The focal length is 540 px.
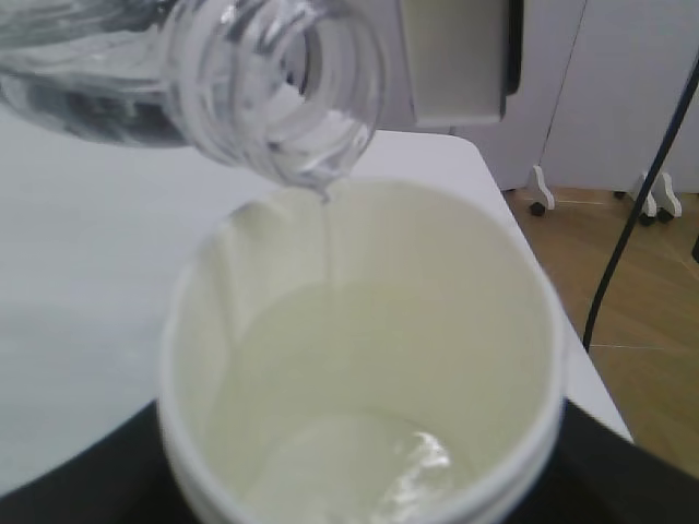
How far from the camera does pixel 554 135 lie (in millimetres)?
1675

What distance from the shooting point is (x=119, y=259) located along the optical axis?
29.8 centimetres

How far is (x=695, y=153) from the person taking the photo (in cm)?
178.2

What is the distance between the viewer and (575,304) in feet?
4.546

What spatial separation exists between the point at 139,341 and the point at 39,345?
4.1 cm

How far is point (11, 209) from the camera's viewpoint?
332mm

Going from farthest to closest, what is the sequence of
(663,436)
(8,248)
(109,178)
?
(663,436) → (109,178) → (8,248)

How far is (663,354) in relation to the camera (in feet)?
4.080

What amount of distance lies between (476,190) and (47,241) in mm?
282

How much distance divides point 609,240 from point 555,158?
1.001 ft

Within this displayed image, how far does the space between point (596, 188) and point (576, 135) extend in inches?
9.09

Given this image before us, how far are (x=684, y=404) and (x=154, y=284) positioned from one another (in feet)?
3.931

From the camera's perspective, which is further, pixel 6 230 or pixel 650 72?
pixel 650 72

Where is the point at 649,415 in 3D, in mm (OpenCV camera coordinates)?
(604, 345, 1093)

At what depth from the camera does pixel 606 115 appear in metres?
1.658

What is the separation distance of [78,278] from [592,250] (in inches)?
62.01

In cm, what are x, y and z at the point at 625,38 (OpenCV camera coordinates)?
(77.7, -57.9, 152.8)

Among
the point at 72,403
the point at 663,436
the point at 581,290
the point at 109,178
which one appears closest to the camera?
the point at 72,403

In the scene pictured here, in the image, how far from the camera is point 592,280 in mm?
1481

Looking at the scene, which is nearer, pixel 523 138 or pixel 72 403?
pixel 72 403

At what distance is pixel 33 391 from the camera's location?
0.219 metres

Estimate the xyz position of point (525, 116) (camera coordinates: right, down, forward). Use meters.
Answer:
(0.529, -0.384, 1.619)

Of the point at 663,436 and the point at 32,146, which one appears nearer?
the point at 32,146
